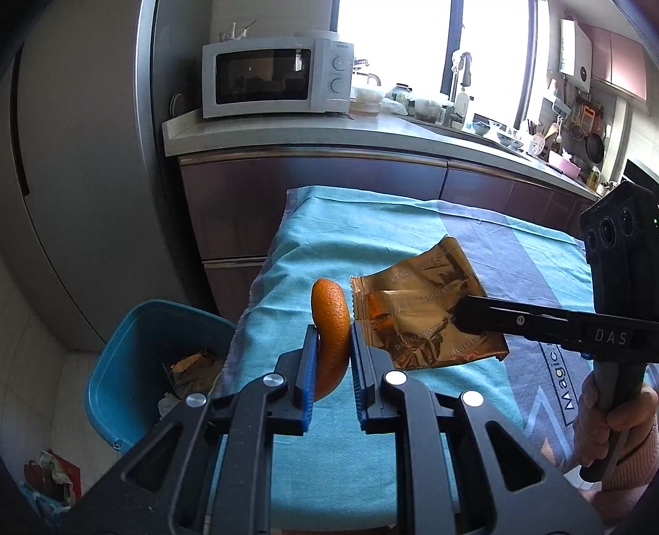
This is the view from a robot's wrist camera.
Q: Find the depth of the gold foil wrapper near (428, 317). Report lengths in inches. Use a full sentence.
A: The photo places the gold foil wrapper near (428, 317) at a depth of 5.4 inches.
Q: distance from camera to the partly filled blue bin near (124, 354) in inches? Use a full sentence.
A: The partly filled blue bin near (124, 354) sits 9.2 inches from the camera.
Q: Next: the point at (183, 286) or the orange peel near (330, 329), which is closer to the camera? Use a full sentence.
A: Of the orange peel near (330, 329) and the point at (183, 286), the one nearer the lens is the orange peel near (330, 329).
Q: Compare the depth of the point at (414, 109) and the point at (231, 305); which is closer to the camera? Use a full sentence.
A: Out of the point at (414, 109) and the point at (231, 305), closest to the camera is the point at (231, 305).
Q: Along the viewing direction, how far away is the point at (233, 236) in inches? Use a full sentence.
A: The point at (233, 236) lies at roughly 26.2 inches from the camera.
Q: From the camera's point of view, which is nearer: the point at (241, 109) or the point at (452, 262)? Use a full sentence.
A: Weighing the point at (241, 109) against the point at (452, 262) for camera distance, the nearer is the point at (452, 262).
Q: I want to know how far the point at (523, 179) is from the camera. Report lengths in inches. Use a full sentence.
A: Relative to the camera, the point at (523, 179) sits at a depth of 28.1 inches.
